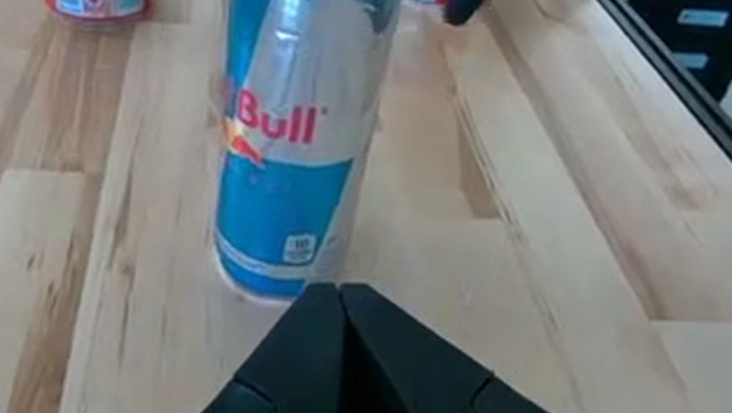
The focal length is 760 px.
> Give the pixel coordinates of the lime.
not in view
